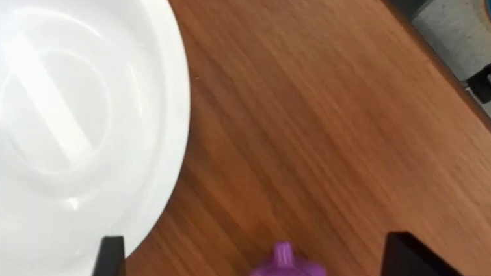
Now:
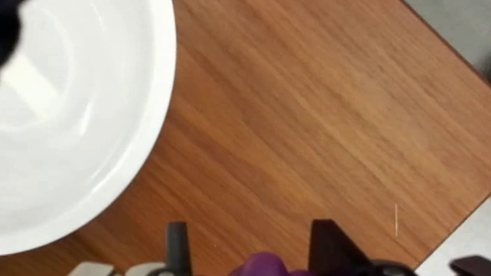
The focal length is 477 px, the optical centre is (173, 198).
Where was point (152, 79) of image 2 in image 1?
[160, 169]
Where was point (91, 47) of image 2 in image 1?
[130, 109]
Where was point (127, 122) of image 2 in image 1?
[140, 196]
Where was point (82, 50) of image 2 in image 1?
[122, 111]
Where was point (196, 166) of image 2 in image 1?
[212, 244]
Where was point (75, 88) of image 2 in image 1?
[109, 146]
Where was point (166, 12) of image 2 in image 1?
[183, 108]
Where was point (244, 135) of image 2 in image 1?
[266, 225]
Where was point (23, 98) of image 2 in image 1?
[61, 145]
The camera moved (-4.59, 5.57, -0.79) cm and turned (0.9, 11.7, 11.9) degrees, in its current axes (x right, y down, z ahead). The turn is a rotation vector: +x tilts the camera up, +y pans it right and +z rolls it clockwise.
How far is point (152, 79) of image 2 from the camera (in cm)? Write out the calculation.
Same point in image 1: (160, 169)
Lens distortion: small
Corrected for the turn = (160, 169) rotated by (-0.9, -11.7, -11.9) degrees = (56, 189)
Disparity in y = 189 - 79 = 110 px
Pixels from centre = 189 - 198 = -9 px
Depth = (focal length · move down - pixels from centre · move ahead) / disparity = (477 · 5.57 - (-9) · (-0.79)) / 110 = (2656.89 - 7.11) / 110 = 2649.78 / 110 = 24.1 cm
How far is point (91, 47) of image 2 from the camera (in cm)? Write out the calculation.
Same point in image 1: (130, 109)
Lens distortion: small
Corrected for the turn = (130, 109) rotated by (-0.9, -11.7, -11.9) degrees = (12, 135)
Disparity in y = 135 - 47 = 88 px
Pixels from centre = 135 - 198 = -63 px
Depth = (focal length · move down - pixels from centre · move ahead) / disparity = (477 · 5.57 - (-63) · (-0.79)) / 88 = (2656.89 - 49.77) / 88 = 2607.12 / 88 = 29.6 cm
